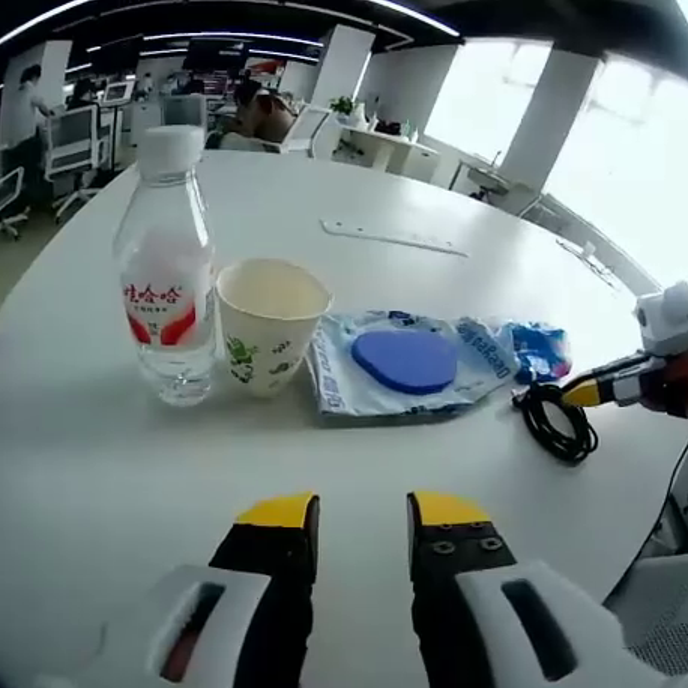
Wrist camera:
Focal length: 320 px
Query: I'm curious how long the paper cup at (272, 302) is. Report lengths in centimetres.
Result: 8.7 centimetres.
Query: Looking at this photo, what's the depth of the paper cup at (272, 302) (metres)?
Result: 0.214 metres.
